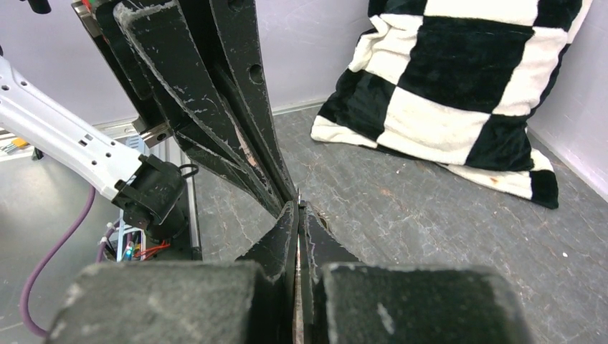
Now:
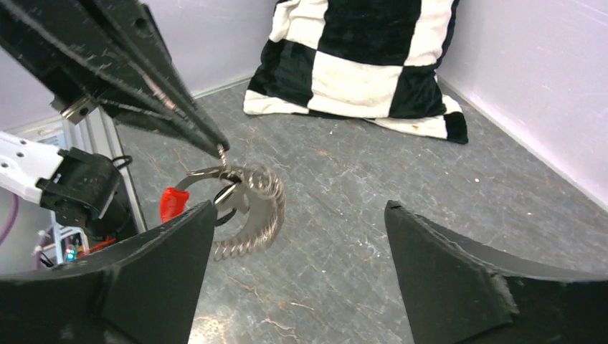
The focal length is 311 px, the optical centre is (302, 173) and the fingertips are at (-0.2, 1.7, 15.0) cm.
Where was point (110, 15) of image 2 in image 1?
[228, 58]
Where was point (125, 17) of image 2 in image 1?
[243, 62]
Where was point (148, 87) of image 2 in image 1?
[236, 139]
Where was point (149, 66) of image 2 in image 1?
[248, 114]
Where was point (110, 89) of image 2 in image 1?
[191, 125]
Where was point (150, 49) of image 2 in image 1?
[256, 96]
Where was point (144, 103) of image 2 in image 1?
[225, 152]
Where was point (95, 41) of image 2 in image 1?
[198, 85]
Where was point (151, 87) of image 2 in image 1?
[239, 140]
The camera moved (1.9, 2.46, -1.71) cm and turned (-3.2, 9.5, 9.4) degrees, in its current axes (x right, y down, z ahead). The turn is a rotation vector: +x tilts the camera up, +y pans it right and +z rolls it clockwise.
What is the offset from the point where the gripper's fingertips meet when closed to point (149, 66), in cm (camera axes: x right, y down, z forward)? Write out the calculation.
Same point in image 1: (248, 114)
Lens distortion: small
With the camera's turn undone = (248, 114) rotated by (3.2, -9.5, -9.4) degrees = (181, 107)
Parallax in y = 107 - 66 = 41 px
Pixels from centre = 107 - 173 = -66 px
Depth = (focal length · move down - pixels from centre · move ahead) / parallax = (311 · 2.46 - (-66) · (-1.71)) / 41 = (765.06 - 112.86) / 41 = 652.2 / 41 = 15.9 cm
Right of the camera = (x - centre x) · depth / focal length = (149 - 302) · 15.9 / 311 = -7.8 cm
Down from the camera = (y - centre y) · depth / focal length = (66 - 173) · 15.9 / 311 = -5.5 cm
Offset = (right, down, depth) - fingertips = (-7.8, -5.5, 15.9) - (-0.2, 1.7, 15.0) = (-7.6, -7.2, 0.9) cm
If I closed now, would that point be between the fingertips? no
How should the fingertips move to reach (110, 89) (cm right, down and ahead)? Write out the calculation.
Same point in image 1: (191, 125)
Lens distortion: small
With the camera's turn undone = (191, 125) rotated by (3.2, -9.5, -9.4) degrees = (119, 128)
Parallax in y = 128 - 89 = 39 px
Pixels from centre = 128 - 173 = -45 px
Depth = (focal length · move down - pixels from centre · move ahead) / parallax = (311 · 2.46 - (-45) · (-1.71)) / 39 = (765.06 - 76.95) / 39 = 688.11 / 39 = 17.6 cm
Right of the camera = (x - centre x) · depth / focal length = (110 - 302) · 17.6 / 311 = -10.9 cm
Down from the camera = (y - centre y) · depth / focal length = (89 - 173) · 17.6 / 311 = -4.8 cm
Offset = (right, down, depth) - fingertips = (-10.9, -4.8, 17.6) - (-0.2, 1.7, 15.0) = (-10.7, -6.5, 2.6) cm
If I closed now, would that point be between the fingertips? no
